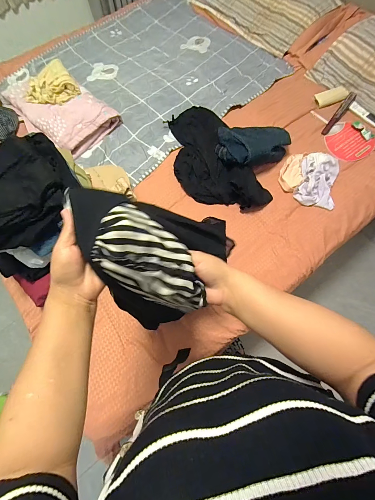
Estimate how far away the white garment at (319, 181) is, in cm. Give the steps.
Opposite edges: (321, 152), (311, 206)
Physical span: about 21.5 cm
Apparent span = sqrt((321 - 311)^2 + (206 - 152)^2) = 55 px
Focal length: about 250 px
Distance from the camera = focal length * physical span / apparent span = 250 * 21.5 / 55 = 97.7 cm
